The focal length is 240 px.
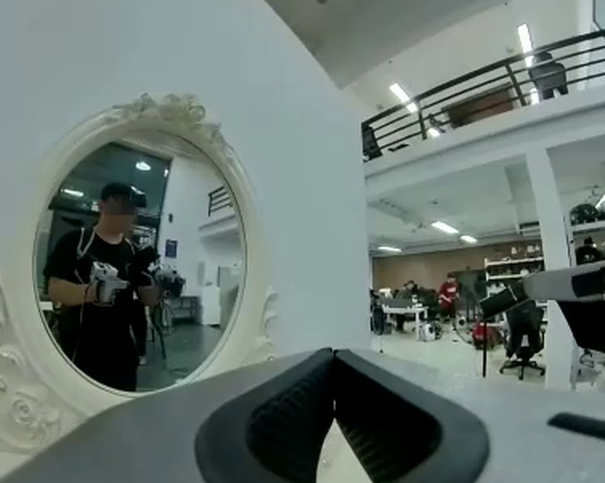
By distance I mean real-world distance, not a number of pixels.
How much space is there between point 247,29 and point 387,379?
1015 millimetres

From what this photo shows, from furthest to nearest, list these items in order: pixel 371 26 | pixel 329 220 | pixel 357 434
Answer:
pixel 371 26 > pixel 329 220 > pixel 357 434

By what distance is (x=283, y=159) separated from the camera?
0.720 metres

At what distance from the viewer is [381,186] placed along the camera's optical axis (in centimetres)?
317.0

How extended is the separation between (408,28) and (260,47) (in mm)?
3795

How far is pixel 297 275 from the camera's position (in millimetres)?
711

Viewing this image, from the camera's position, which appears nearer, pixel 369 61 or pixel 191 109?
pixel 191 109

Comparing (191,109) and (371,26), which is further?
(371,26)

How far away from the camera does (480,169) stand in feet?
7.394

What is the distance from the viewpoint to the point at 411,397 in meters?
0.064

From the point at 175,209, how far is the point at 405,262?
18.051ft

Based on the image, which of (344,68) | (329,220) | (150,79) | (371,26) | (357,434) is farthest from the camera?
(344,68)

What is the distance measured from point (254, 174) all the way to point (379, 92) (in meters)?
5.116

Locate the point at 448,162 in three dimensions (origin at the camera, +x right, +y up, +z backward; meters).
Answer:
(1.676, 0.914, -2.417)

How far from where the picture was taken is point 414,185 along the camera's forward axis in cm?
288.3

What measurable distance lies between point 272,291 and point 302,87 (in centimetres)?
76.8

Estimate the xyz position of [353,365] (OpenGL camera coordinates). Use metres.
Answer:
(0.021, -0.052, -0.094)

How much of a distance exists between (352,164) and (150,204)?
2.688ft

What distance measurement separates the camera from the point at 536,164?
5.464 feet

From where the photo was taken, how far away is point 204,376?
0.490 m

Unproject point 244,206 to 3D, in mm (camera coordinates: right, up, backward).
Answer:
(-148, 90, -611)

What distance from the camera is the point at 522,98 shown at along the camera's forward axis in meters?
1.806

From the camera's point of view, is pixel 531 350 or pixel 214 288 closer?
pixel 214 288
